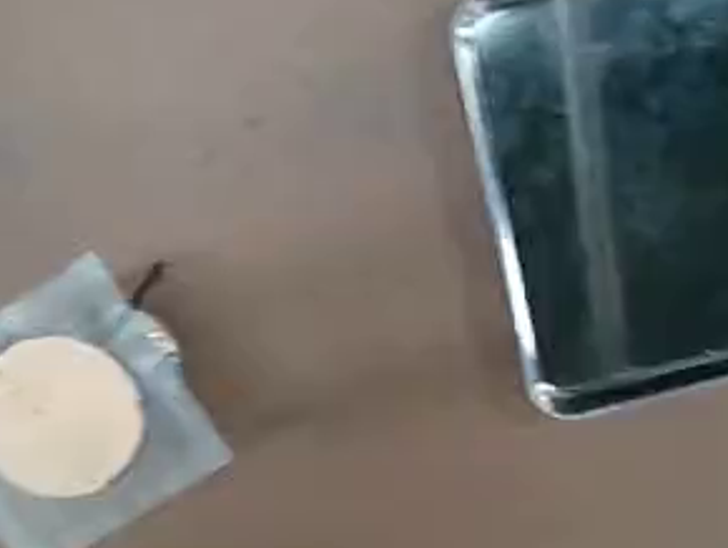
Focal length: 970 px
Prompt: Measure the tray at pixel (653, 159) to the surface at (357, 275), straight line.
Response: The surface at (357, 275) lies at a distance from the tray at pixel (653, 159) of about 7.5 in.

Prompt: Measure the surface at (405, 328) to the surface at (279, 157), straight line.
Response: The surface at (279, 157) lies at a distance from the surface at (405, 328) of about 5.1 in.

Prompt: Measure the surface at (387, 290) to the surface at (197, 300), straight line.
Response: The surface at (197, 300) lies at a distance from the surface at (387, 290) of about 4.6 in.

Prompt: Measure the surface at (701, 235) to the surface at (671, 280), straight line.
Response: The surface at (671, 280) lies at a distance from the surface at (701, 235) of about 1.3 in.

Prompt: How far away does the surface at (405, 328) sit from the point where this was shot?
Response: The range from the camera to the surface at (405, 328) is 23.8 in.

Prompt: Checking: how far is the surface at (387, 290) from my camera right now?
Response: The camera's distance to the surface at (387, 290) comes out to 23.6 in.

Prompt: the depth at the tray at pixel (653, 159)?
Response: Relative to the camera, the tray at pixel (653, 159) sits at a depth of 23.5 in.

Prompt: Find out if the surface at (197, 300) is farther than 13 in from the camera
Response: Yes

